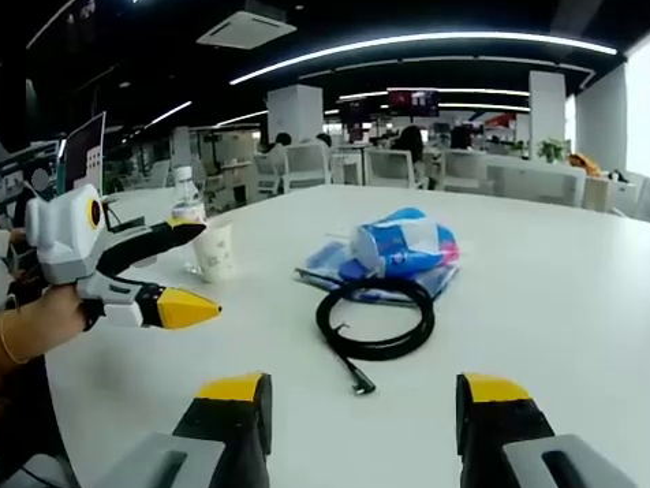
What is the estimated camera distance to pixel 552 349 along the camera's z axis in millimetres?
213

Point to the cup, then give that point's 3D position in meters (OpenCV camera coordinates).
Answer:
[216,250], at (-0.163, 0.010, 0.411)

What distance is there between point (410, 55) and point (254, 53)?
8.790ft

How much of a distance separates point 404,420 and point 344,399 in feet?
0.17

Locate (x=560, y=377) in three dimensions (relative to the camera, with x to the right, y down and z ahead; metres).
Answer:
(0.211, 0.123, 0.177)

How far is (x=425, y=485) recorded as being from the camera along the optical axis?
0.415 feet

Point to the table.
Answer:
(632, 312)

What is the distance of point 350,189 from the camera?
1.20 meters

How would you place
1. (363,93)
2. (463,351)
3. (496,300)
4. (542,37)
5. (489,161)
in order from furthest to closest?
(363,93) → (542,37) → (489,161) → (496,300) → (463,351)

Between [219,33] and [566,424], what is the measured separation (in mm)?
3980

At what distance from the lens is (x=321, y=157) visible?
10.888 ft

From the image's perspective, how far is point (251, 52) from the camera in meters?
3.91

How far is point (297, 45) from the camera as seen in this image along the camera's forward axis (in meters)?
3.83

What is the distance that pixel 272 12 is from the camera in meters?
2.54

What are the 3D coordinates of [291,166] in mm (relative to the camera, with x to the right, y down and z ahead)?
(-423, -961, 3484)

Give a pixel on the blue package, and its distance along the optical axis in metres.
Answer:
(403, 246), 0.379 metres

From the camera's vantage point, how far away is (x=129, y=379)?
9.02 inches

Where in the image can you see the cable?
(376, 316)

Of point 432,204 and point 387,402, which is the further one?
point 432,204

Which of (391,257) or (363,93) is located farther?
(363,93)

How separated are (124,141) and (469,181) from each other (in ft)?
20.96
